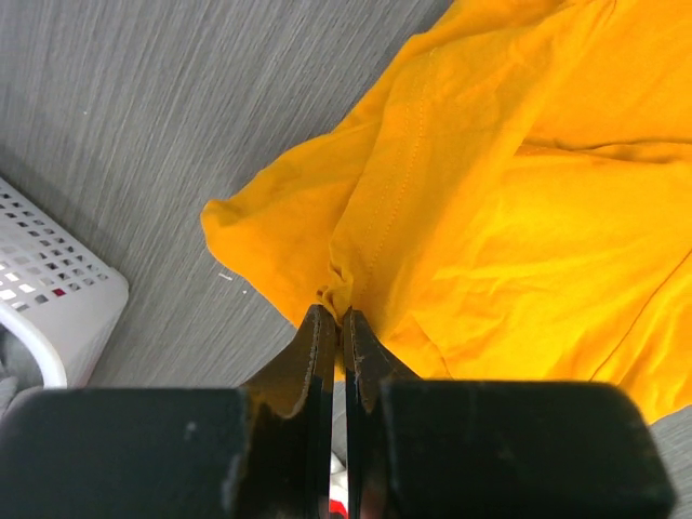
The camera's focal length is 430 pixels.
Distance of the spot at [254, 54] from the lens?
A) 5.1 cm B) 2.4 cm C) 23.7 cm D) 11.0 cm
C
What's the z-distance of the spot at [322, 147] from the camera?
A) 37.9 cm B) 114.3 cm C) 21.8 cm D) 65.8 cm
C
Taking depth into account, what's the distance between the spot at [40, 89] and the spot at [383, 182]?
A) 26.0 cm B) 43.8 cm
A
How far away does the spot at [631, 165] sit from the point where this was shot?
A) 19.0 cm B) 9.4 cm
A
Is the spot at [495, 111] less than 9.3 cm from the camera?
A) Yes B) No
B
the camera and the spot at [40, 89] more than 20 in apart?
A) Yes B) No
B
